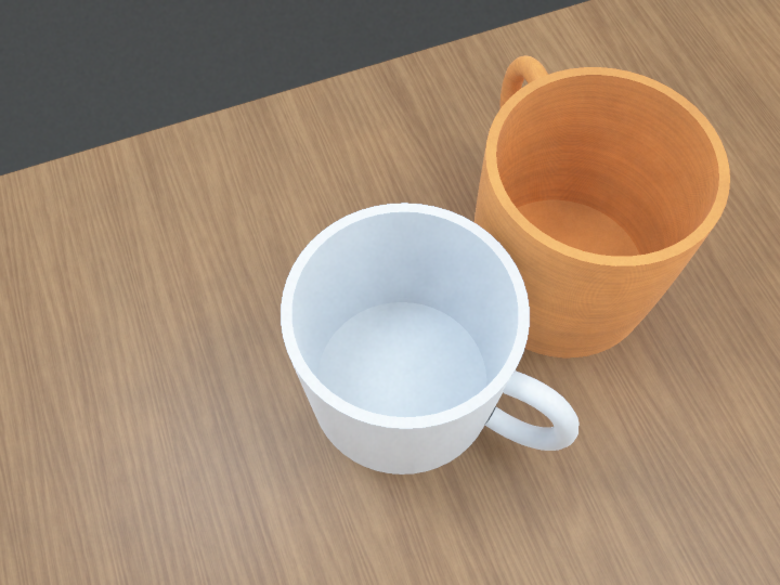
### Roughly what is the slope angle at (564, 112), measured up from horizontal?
Approx. 90°.

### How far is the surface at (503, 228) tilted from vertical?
Approx. 0°.

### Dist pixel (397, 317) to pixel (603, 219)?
Approx. 12.6 cm.

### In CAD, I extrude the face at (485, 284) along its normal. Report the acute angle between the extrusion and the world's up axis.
Approx. 87°.

